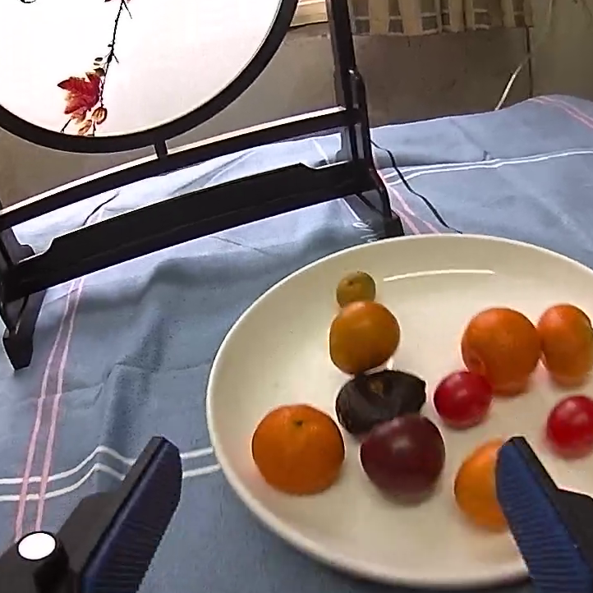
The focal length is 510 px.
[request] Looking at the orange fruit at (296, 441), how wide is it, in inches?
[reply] 1.7
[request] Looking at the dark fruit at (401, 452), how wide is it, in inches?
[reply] 1.4
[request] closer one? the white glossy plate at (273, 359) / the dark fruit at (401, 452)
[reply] dark fruit
